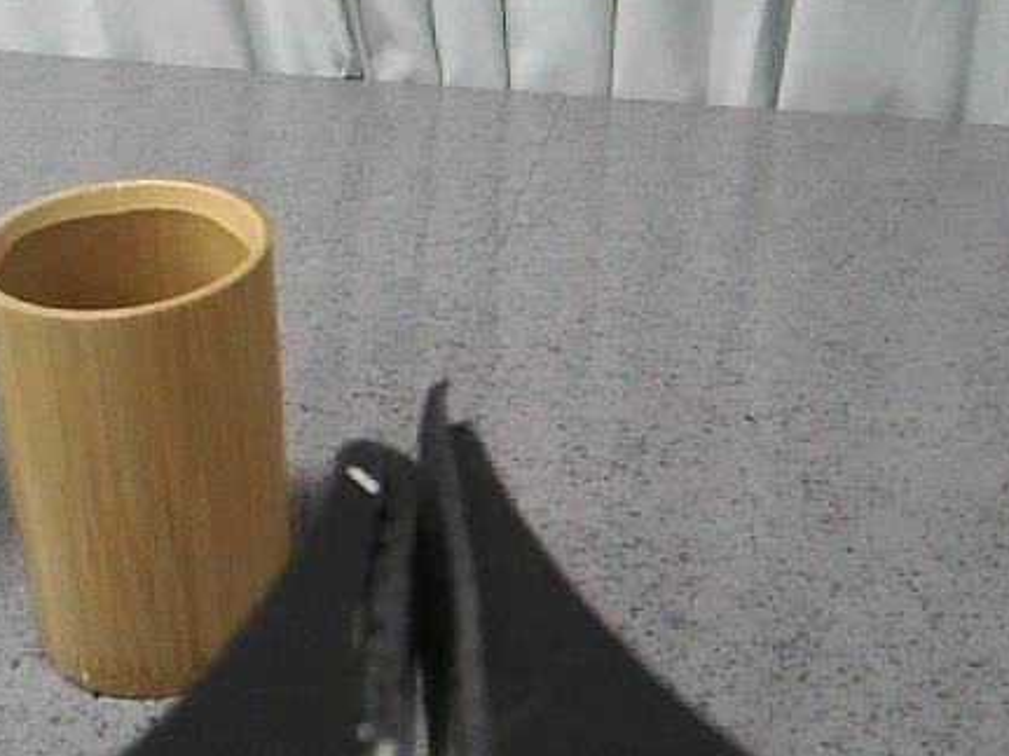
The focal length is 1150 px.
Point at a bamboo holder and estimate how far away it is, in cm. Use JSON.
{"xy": [193, 378], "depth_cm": 29.8}
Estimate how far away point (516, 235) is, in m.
0.606
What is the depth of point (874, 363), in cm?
48.9
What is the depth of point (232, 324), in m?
0.301
